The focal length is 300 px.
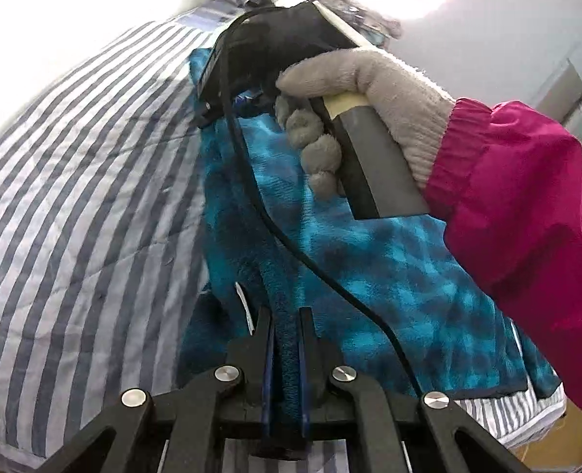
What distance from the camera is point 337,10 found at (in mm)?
938

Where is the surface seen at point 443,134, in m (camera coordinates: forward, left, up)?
(0.115, -0.068, 0.045)

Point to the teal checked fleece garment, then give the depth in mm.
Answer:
[380,282], 248 mm

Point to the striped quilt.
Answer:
(40, 205)

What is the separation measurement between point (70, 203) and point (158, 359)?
145 millimetres

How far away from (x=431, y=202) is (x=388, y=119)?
43 mm

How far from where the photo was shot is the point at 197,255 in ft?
0.740

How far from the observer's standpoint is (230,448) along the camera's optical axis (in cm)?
15.0

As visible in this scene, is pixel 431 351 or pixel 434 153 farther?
pixel 431 351

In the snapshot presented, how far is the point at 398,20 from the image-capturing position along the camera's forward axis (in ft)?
3.092

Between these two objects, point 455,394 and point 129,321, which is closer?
point 129,321

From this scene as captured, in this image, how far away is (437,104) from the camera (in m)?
0.113

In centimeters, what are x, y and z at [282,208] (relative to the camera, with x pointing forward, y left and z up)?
(23.3, 0.6, 2.2)

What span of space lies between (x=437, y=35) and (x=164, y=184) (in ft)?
6.232

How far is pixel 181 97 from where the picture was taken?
338 mm

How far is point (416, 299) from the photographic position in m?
0.259

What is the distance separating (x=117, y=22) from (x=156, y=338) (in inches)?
22.59

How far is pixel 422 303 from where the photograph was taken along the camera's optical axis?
26.1cm

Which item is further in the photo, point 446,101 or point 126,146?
point 126,146
